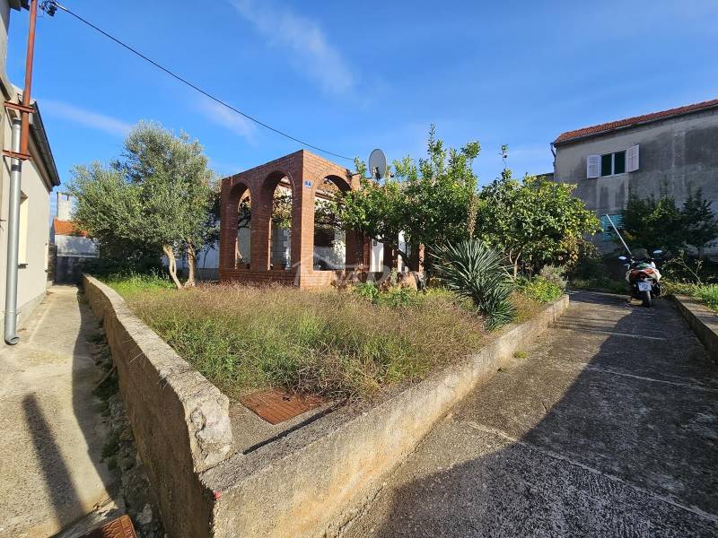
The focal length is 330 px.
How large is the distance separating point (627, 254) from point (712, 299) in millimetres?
8727

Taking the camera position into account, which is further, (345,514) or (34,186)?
(34,186)

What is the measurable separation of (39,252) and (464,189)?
10.1 meters

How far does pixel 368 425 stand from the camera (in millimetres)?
1867

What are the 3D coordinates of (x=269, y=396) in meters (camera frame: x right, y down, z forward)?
(-0.63, 0.91, 2.32)

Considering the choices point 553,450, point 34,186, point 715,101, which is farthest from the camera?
point 715,101

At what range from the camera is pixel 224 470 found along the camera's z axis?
52.8 inches

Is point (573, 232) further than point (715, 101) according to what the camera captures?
No

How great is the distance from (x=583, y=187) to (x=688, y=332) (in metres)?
15.3

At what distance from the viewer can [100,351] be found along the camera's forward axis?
4.68 meters

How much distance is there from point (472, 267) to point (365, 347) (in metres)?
3.12

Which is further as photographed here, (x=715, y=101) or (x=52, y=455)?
(x=715, y=101)

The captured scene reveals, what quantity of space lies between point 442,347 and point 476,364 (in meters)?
0.56

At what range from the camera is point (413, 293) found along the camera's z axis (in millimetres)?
5645

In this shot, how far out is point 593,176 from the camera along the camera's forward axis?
17.5 m

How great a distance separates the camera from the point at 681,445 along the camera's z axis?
2.26 m

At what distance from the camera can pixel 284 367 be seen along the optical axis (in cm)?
261

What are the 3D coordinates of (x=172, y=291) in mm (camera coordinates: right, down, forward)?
(-3331, 409, 5844)

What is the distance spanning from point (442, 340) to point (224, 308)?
241 cm

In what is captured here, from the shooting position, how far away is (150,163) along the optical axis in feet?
39.4

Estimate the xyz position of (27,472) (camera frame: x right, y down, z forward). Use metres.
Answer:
(-2.24, 1.37, 2.21)

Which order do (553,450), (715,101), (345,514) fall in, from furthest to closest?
(715,101) → (553,450) → (345,514)

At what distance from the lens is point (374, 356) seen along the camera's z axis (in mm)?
2570
